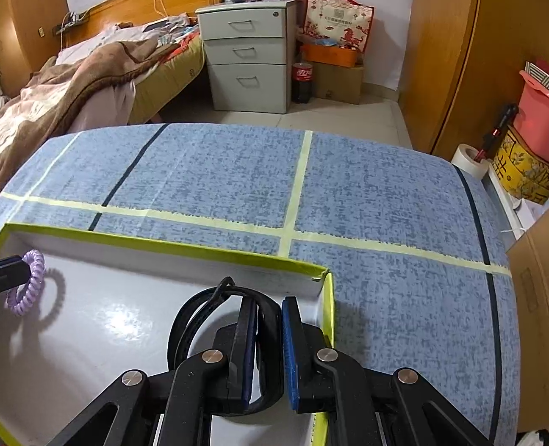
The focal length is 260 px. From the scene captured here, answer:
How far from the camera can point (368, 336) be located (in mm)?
126

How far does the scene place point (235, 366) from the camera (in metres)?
0.069

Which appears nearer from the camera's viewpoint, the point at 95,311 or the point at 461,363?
the point at 461,363

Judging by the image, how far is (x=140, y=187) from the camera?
0.649ft

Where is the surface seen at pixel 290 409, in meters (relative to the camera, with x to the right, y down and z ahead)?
(0.008, 0.090, 0.103)

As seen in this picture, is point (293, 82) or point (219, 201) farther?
point (293, 82)

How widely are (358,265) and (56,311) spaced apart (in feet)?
0.684

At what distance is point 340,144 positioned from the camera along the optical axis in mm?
224

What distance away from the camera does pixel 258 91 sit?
115.4 cm

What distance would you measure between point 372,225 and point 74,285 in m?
0.214

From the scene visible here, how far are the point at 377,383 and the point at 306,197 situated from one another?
13.9cm

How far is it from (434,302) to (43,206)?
1.166 feet

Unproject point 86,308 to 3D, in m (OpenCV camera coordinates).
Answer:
(-0.123, 0.054, 0.131)

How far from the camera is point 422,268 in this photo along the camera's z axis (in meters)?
0.148

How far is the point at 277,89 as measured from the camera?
1133 mm

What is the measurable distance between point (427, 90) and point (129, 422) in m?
1.171

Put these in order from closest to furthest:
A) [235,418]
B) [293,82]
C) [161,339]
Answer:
[235,418] → [161,339] → [293,82]

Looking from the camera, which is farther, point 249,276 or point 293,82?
point 293,82

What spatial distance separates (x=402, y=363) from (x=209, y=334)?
0.350ft

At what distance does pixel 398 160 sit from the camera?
0.696ft

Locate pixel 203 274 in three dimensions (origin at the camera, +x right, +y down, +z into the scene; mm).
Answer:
(-38, 28, 136)

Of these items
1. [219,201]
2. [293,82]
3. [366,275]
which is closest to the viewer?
[366,275]

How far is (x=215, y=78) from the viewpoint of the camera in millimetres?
1122
